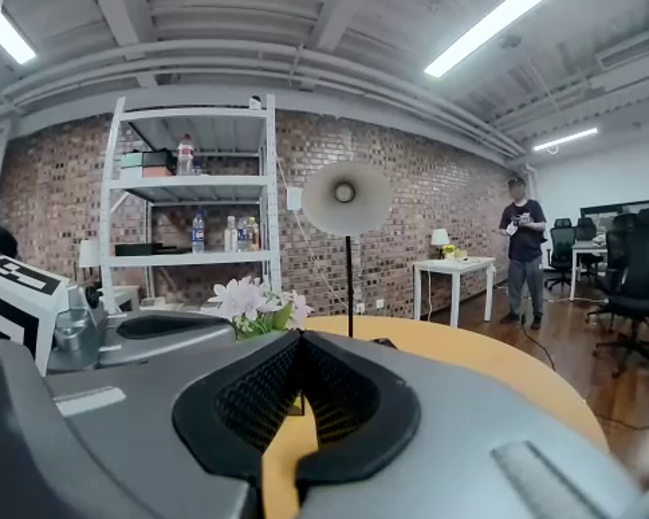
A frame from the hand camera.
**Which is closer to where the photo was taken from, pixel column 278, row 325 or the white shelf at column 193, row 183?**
Pixel column 278, row 325

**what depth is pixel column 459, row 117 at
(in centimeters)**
206.4 cm

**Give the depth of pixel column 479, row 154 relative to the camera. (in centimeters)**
275.9 cm

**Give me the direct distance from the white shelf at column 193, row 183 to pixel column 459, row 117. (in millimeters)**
3150 mm

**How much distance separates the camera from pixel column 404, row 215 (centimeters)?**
214.2 cm

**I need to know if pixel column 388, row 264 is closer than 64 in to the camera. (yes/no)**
No

